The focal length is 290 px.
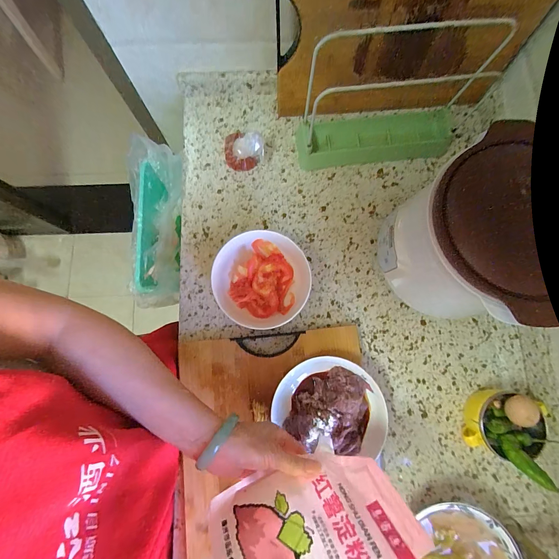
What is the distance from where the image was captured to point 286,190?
532mm

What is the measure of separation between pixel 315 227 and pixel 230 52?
329 millimetres

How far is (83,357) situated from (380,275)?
0.44 metres

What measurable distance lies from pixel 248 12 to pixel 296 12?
74 mm

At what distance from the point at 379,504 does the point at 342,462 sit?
52 mm

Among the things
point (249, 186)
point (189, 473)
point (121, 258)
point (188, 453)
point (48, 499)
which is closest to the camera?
point (48, 499)

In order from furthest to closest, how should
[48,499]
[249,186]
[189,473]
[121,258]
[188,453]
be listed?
1. [121,258]
2. [249,186]
3. [189,473]
4. [188,453]
5. [48,499]

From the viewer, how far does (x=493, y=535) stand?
399 mm

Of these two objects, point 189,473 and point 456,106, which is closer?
point 189,473

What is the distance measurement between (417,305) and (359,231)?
162 millimetres

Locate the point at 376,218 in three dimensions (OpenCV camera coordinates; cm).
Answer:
(18.0, -11.2, 52.6)

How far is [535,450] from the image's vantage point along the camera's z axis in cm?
40.9

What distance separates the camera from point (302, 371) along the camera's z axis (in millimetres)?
434

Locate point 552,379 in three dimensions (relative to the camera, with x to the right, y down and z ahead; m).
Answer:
(0.418, 0.153, 0.437)

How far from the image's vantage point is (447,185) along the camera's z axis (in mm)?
338

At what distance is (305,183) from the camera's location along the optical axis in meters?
0.54

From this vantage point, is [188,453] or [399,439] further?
[399,439]

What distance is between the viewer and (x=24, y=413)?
0.614ft

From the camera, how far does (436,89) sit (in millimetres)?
529

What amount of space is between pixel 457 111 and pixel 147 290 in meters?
0.69

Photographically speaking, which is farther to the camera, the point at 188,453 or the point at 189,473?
the point at 189,473

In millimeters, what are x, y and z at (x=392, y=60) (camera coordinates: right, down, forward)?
(188, -363, 473)

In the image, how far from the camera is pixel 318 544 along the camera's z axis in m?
0.27
